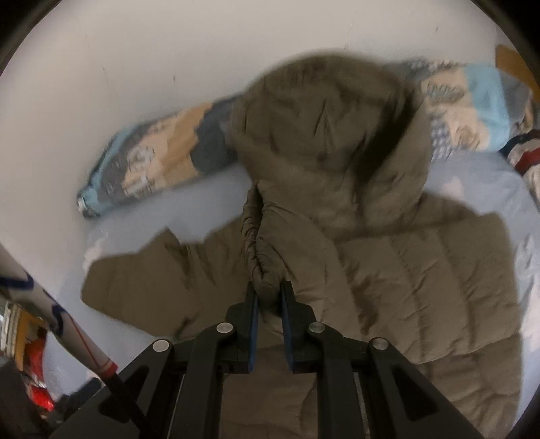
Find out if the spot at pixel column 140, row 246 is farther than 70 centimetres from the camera No.
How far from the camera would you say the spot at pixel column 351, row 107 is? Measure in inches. Somewhere near 8.5 inches.
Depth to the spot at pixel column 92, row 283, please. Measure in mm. About 373 millimetres.
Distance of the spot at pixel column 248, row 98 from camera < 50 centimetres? Yes.
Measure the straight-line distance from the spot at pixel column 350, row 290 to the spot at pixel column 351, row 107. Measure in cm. roughly 22.5 centimetres
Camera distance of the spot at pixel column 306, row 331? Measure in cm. I'd say 7.6 centimetres.
